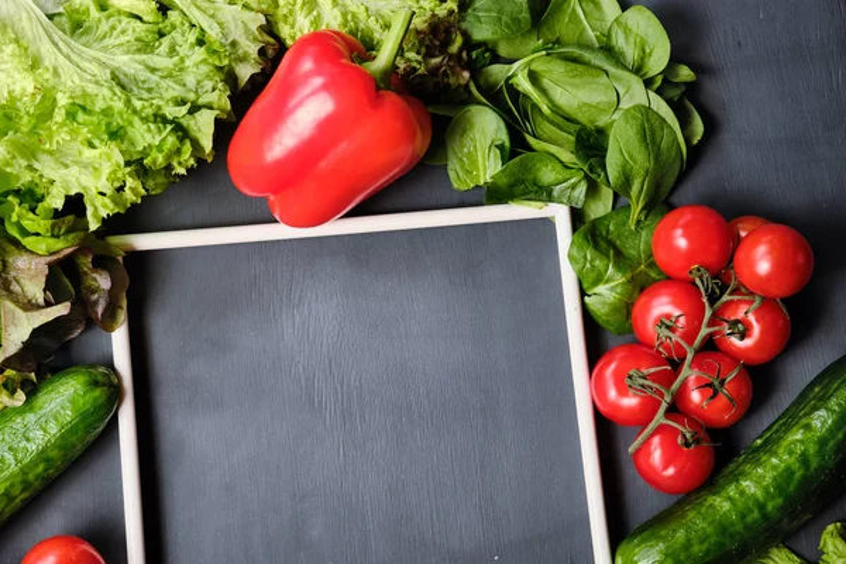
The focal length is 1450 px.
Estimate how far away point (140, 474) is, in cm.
67.8
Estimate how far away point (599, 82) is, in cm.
67.3
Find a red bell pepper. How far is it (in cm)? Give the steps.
Pixel: (329, 129)
Opposite edges: (264, 193), (411, 13)
Apparent span = sqrt((411 - 264)**2 + (193 - 13)**2) = 232 px
True span ~ 10.2 cm
Depth = focal length * true span / apparent span = 1450 * 10.2 / 232 = 63.7 cm
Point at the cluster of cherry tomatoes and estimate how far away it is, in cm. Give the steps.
Pixel: (690, 322)
Opposite edges: (642, 477), (752, 217)
Apparent span = sqrt((752 - 642)**2 + (477 - 217)**2) = 282 px
True span ~ 12.8 cm
Depth = focal length * true span / apparent span = 1450 * 12.8 / 282 = 65.8 cm
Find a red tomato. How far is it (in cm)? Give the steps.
Pixel: (618, 388)
Opposite edges: (611, 419), (647, 347)
Apparent span = sqrt((647 - 611)**2 + (419 - 347)**2) = 80 px
True span ~ 3.7 cm
Depth = focal length * true span / apparent span = 1450 * 3.7 / 80 = 67.1 cm
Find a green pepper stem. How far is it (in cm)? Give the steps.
Pixel: (389, 48)
Opposite edges: (377, 82), (406, 9)
Apparent span = sqrt((406 - 377)**2 + (82 - 9)**2) = 79 px
True span ~ 3.4 cm
Depth = focal length * true span / apparent span = 1450 * 3.4 / 79 = 62.4 cm
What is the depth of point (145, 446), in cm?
68.1
